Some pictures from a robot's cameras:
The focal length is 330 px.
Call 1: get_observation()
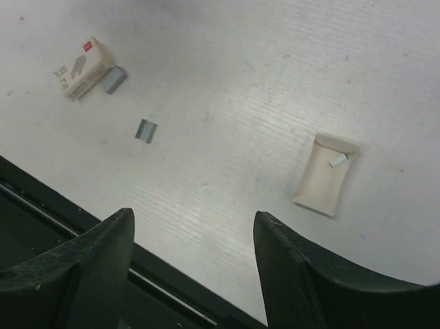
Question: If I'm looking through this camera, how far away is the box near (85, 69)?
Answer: 0.290 meters

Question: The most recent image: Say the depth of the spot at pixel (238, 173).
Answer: 0.262 meters

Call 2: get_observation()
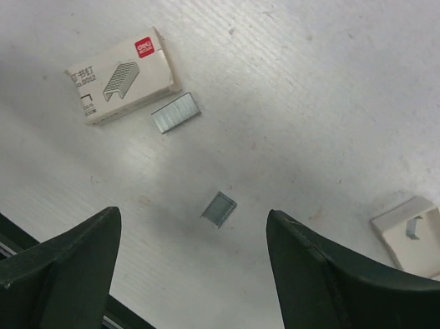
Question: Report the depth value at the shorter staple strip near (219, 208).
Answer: 0.191 meters

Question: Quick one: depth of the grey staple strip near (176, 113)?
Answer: 0.180 meters

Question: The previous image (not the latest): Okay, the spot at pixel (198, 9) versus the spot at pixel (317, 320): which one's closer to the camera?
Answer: the spot at pixel (317, 320)

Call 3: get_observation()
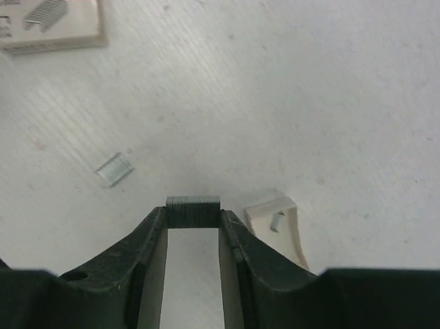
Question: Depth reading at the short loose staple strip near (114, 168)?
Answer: 0.194 meters

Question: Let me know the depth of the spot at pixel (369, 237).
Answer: 0.231 meters

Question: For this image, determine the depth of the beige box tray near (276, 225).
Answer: 0.218 meters

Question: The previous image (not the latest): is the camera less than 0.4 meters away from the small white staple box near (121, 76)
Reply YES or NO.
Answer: YES

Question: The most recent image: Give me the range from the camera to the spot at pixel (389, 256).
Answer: 0.237 meters

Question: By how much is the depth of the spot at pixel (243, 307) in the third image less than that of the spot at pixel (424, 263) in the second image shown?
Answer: 0.123 meters

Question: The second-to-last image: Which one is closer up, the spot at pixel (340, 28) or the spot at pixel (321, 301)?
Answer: the spot at pixel (321, 301)

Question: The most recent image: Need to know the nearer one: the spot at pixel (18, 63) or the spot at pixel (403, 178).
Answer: the spot at pixel (18, 63)

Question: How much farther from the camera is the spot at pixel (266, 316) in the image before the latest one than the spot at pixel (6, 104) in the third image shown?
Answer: 0.027 meters

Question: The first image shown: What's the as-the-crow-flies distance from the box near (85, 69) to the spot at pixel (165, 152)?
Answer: 0.106 meters

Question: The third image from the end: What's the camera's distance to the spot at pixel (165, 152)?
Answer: 0.281 meters

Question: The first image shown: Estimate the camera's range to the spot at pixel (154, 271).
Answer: 0.279 meters

